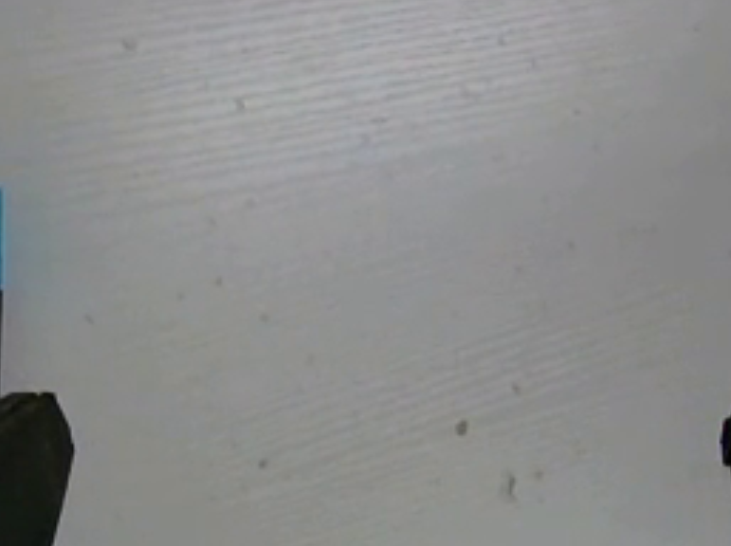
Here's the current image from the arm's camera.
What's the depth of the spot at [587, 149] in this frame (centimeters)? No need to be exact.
41cm

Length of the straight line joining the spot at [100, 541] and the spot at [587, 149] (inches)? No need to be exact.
9in

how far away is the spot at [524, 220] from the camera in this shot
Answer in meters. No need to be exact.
0.40m

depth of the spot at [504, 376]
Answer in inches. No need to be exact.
16in

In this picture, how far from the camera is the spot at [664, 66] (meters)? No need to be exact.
0.43m

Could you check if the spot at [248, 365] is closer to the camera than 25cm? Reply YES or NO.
NO

